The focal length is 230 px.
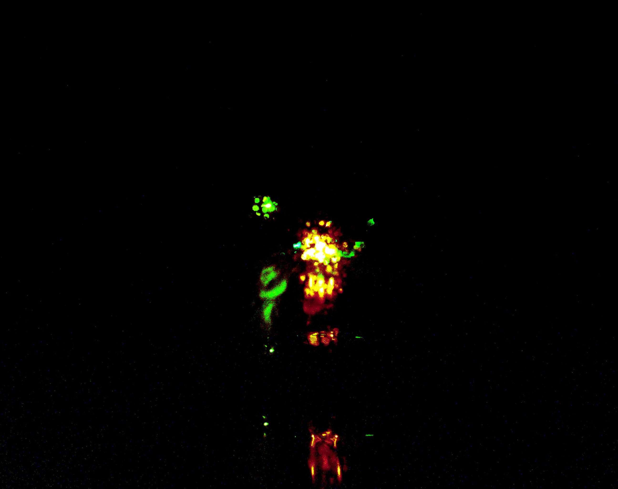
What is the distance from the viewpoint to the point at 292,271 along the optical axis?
12758 mm

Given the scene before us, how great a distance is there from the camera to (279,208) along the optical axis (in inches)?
1158

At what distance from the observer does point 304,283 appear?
8.86 meters

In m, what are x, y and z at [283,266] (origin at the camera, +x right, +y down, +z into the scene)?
(-2.13, 1.60, 16.39)

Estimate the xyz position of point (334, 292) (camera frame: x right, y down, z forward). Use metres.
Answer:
(0.65, 1.47, 7.01)

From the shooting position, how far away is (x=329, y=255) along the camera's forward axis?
1556 cm

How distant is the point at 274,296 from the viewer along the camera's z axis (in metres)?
6.72

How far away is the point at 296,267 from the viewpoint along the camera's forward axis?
15272mm

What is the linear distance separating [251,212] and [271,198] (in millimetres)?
2767

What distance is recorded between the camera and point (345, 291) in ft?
24.1

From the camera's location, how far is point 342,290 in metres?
7.54

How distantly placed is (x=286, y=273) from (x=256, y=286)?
343cm

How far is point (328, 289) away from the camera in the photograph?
7.79 meters

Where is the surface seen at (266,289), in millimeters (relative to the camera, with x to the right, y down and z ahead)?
(-1594, 1526, 7816)
